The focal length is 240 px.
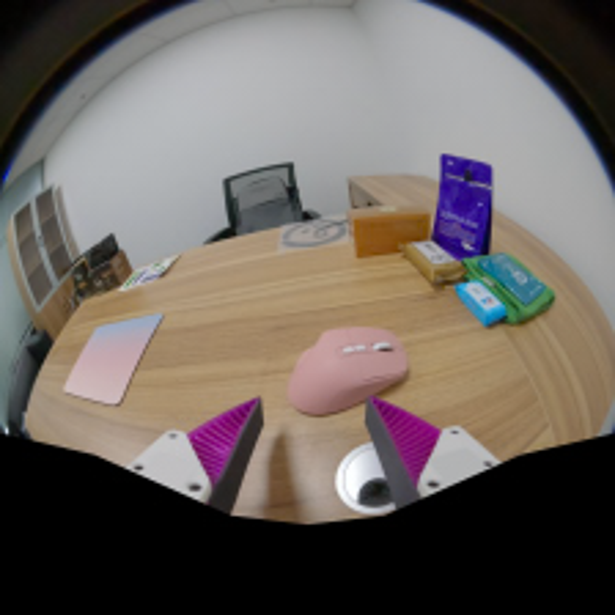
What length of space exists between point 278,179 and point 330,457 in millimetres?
1252

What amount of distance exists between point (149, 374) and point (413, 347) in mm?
350

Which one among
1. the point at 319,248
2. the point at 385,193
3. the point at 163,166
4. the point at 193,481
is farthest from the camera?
the point at 163,166

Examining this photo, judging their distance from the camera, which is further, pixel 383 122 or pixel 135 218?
pixel 135 218

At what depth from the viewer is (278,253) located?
1.644 feet

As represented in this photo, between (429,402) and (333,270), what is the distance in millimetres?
274

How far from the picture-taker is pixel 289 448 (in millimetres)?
185

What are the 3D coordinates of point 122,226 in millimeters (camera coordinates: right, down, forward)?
(-1707, -740, 1602)

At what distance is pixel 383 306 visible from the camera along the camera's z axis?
313 millimetres

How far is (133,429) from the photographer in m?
0.205

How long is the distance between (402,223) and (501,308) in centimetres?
23.3

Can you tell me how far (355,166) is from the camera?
147.7cm

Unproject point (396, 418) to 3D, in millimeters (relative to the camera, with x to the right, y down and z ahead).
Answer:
(49, 62, 117)

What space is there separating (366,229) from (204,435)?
1.277 feet

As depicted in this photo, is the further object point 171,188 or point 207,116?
point 171,188

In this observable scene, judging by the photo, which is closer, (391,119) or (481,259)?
(481,259)

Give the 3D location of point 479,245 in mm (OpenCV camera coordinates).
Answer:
(294, -105, 325)

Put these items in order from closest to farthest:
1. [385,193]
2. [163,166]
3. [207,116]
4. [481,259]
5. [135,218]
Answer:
[481,259] < [385,193] < [207,116] < [163,166] < [135,218]

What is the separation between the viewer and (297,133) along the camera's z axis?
1.331 meters

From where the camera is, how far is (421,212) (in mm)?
383

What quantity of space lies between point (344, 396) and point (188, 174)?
1.896 m

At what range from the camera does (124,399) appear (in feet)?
0.800

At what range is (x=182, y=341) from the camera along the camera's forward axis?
326mm
